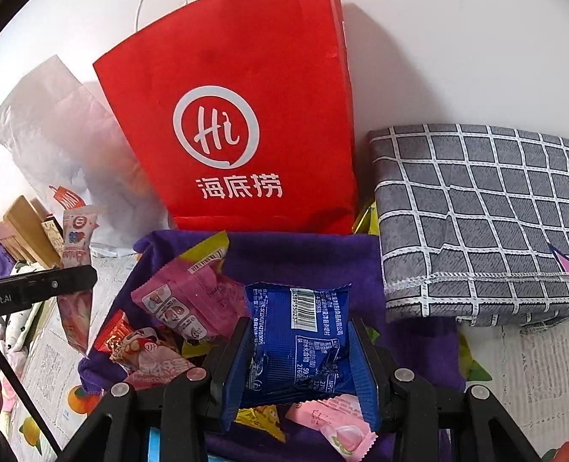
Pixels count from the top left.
Relative to the camera, the spot at pixel 382,201 sits at a depth of 23.5 centimeters.
Seen from the camera, the red bag at 227,109 lies at a depth of 19.6 centimeters.
A straight line from the spot at pixel 96,234 to the red bag at 227,109 would be 27.6 centimeters long.
From the spot at pixel 382,201 to the spot at pixel 318,218 it is 6.6 centimeters.
